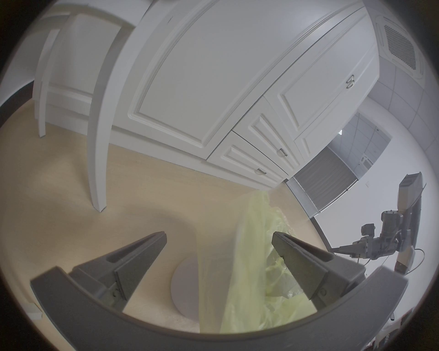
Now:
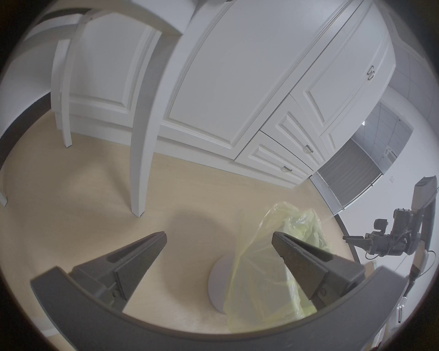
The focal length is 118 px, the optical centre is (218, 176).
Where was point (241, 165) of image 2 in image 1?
[213, 165]
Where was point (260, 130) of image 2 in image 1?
[233, 131]
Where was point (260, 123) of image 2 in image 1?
[233, 123]
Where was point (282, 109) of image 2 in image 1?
[255, 111]
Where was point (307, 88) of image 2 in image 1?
[282, 91]
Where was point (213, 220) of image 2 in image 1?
[179, 219]
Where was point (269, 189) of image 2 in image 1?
[242, 191]
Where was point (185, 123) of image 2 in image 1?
[155, 119]
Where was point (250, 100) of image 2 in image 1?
[222, 99]
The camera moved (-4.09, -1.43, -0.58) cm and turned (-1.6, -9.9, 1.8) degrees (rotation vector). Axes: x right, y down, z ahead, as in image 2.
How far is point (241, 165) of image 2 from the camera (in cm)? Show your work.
Match in image 1: (213, 165)
Lens distortion: small
Corrected for the turn = (213, 165) rotated by (1.6, 9.9, -1.8) degrees = (233, 161)
Parallax in x = 233 - 241 = -8 px, too small to triangulate
Estimated depth ≈ 60.2 cm
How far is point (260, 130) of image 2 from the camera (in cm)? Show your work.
Match in image 1: (233, 131)
Lens distortion: small
Corrected for the turn = (233, 131) rotated by (1.6, 9.9, -1.8) degrees = (253, 125)
Parallax in x = 253 - 260 = -7 px, too small to triangulate
Estimated depth ≈ 45.0 cm
